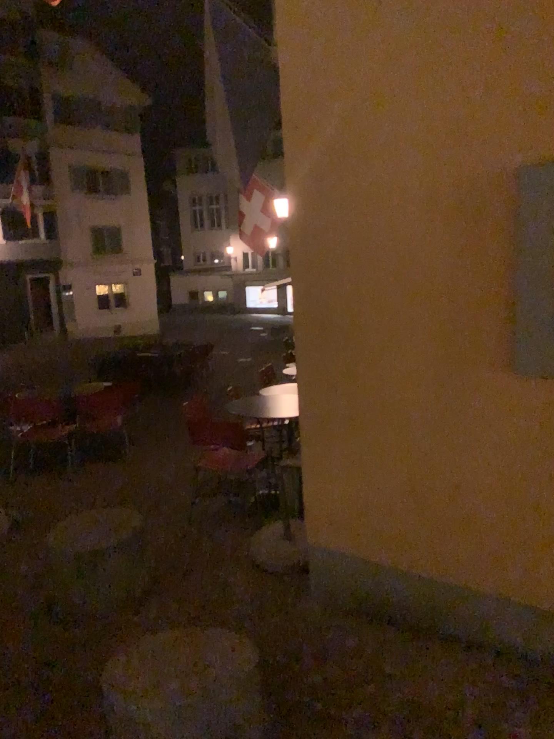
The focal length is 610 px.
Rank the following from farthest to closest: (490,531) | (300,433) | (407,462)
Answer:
(300,433), (407,462), (490,531)

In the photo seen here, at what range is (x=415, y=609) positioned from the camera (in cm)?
259

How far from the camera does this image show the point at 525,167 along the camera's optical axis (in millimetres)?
2033

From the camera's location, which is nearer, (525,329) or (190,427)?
(525,329)

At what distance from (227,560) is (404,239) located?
2266mm

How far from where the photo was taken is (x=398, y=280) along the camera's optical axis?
2.38 metres

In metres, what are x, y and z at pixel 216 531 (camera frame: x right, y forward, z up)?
(-0.41, 4.19, -1.16)

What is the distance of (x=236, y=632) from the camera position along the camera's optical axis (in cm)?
284

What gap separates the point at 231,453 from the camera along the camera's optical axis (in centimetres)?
398

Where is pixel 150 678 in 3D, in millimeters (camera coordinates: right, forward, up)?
(-383, 1861, -966)

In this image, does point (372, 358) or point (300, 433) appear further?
point (300, 433)

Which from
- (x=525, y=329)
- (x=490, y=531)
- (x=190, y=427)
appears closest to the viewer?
(x=525, y=329)

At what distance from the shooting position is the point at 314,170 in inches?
98.7

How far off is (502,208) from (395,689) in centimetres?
179

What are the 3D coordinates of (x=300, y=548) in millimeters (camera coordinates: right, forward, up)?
(134, 3377, -1034)

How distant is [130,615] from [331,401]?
1505 mm

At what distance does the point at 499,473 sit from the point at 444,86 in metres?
1.41

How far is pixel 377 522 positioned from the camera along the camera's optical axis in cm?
263

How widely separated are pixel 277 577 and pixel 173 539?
0.99 meters

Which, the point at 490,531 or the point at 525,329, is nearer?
the point at 525,329

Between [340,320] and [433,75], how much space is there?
0.97 meters

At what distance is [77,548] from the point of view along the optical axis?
2994 mm

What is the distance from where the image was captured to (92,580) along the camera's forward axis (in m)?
3.03
